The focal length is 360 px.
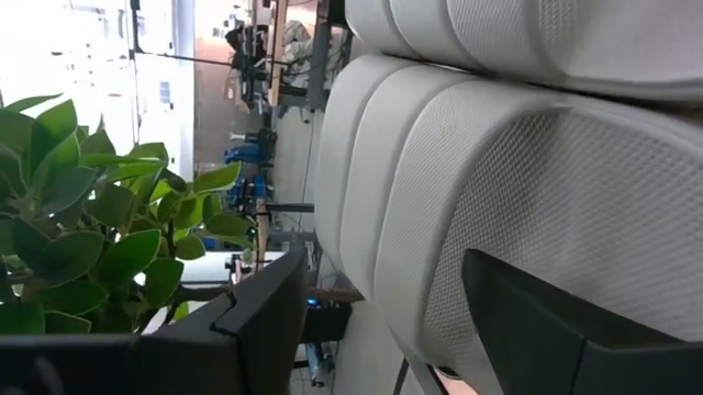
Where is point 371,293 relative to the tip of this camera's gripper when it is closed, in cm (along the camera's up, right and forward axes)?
(-1.3, -0.4, 1.2)

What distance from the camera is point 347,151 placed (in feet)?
0.402

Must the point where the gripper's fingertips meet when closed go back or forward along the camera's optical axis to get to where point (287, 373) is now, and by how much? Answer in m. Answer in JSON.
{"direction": "back", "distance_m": 0.026}

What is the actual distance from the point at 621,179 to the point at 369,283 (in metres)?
0.078

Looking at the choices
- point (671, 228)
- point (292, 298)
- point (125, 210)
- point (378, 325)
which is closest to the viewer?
point (671, 228)

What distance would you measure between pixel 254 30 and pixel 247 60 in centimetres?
23.0

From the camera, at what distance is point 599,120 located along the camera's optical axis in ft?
0.229

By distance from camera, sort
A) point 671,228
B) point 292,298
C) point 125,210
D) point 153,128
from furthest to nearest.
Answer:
1. point 153,128
2. point 125,210
3. point 292,298
4. point 671,228

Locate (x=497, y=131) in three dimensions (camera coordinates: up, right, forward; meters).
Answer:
(0.015, 0.031, 0.078)

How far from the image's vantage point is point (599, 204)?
72 mm

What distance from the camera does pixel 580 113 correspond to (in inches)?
2.81

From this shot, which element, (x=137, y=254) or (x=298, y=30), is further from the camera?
(x=298, y=30)

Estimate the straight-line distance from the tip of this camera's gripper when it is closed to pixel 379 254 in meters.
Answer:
0.004

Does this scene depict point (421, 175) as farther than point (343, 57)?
No

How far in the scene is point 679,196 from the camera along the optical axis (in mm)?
63

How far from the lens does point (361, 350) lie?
3009 millimetres

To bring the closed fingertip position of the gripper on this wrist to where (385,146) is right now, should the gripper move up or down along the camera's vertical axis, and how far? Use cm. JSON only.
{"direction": "up", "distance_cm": 3.5}

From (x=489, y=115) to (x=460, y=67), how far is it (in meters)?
0.026

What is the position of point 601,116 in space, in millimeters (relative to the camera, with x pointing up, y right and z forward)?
(17, 49, 69)

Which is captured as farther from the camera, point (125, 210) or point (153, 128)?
point (153, 128)

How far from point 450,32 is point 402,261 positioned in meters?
0.063

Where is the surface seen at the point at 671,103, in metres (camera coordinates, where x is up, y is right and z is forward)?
(0.018, 0.059, 0.066)

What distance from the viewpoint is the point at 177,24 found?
3.458 m

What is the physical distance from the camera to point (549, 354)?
2.61 inches

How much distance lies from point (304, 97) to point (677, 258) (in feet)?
9.884

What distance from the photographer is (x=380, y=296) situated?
11.7 centimetres

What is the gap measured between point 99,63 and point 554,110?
4.461 metres
